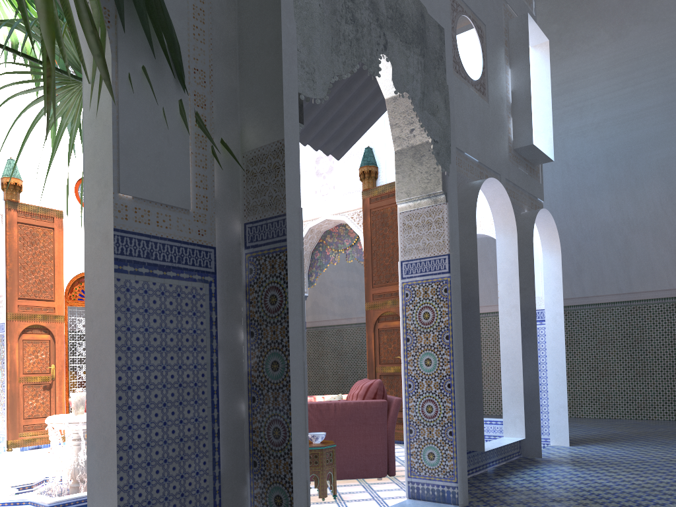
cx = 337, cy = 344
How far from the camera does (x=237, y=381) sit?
6.75 feet

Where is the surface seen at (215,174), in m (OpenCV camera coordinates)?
(-0.43, -0.59, 2.02)

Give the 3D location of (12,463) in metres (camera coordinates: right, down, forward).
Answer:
(-2.84, 1.03, 5.05)

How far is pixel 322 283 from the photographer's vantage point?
30.2 ft

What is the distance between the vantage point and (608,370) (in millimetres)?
6594

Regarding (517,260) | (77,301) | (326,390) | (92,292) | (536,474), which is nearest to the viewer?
(92,292)

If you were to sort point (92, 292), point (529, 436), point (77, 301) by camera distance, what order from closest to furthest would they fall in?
point (92, 292), point (529, 436), point (77, 301)

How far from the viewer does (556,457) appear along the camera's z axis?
4.08 m

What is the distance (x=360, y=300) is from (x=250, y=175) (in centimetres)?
669

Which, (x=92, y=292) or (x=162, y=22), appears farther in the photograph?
(x=162, y=22)

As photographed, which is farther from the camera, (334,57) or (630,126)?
(630,126)

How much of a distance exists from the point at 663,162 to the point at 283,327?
6.01m

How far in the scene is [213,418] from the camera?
1946 mm

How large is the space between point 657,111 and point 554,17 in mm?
1799

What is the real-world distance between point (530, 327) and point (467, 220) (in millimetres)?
1126

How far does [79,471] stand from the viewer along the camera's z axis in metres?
3.77

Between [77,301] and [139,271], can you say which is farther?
[77,301]

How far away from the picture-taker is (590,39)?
6.75 metres

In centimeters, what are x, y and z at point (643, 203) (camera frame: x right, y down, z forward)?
(338, -156, 639)

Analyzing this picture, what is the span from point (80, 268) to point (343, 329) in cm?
391

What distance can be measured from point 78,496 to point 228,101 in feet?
8.17

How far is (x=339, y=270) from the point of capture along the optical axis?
29.5 ft

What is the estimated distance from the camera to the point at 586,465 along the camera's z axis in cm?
373
